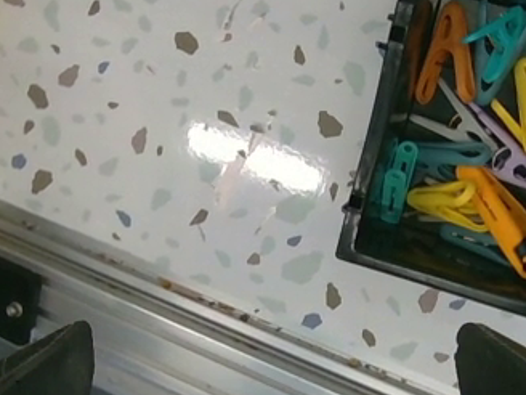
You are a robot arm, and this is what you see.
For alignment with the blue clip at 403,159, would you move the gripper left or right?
Right, that's it.

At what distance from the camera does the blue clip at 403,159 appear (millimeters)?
387 mm.

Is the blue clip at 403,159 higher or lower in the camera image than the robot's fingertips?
In the camera image, the blue clip at 403,159 appears higher than the robot's fingertips.

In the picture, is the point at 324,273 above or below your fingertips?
The point at 324,273 appears above the fingertips in the picture.

